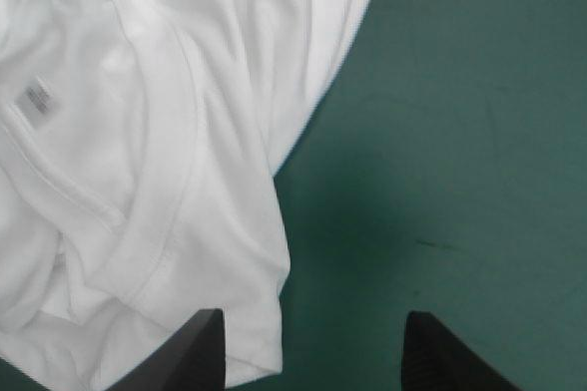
Before approaching the small label at (35, 100), how far must I move horizontally and vertically to be lined up in cm? Roughly is fine. Use signs: + is right and up.
[-11, +5]
Before approaching the T-shirt at (141, 180), how far must I move horizontally and vertically to be lined up in cm? Roughly is fine. Use signs: + is right and up.
[-7, +1]
You're trying to reach the ribbed neckband at (164, 214). Move left or right?
left
how far till the fingertips are even with the small label at (35, 100)
Measure in cm. Roughly is fine.
9
